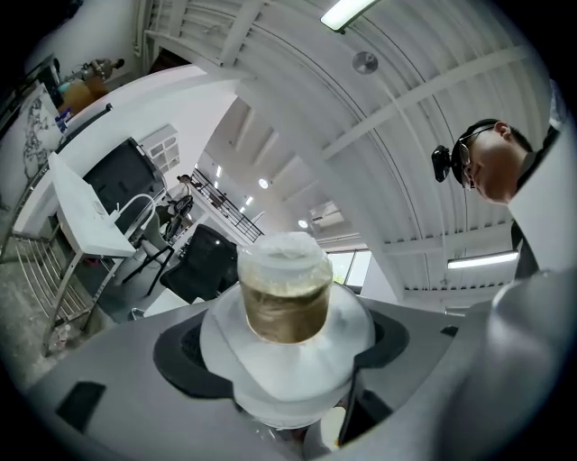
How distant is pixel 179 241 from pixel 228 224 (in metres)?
2.226

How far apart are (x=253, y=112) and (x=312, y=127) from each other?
16.568ft

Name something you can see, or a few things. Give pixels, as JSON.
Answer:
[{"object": "clear bottle", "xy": [286, 297]}]

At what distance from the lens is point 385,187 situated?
140.8cm

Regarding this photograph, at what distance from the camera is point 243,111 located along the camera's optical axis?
4514mm

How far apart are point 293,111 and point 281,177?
16.909 ft

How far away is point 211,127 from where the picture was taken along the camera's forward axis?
2.604 meters

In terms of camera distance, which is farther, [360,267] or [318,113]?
[360,267]

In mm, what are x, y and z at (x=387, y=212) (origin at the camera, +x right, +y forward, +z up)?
(1394, 1610, 254)

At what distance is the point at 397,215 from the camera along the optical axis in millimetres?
1555

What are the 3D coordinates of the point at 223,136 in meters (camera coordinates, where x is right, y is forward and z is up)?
(-3.210, 5.845, 4.862)

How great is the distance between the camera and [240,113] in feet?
15.321

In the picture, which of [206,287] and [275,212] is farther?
[275,212]

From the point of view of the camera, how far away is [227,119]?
5017 mm

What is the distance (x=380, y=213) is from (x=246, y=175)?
6684 mm

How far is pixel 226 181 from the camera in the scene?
6994 millimetres

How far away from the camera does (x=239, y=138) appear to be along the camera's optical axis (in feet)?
18.550
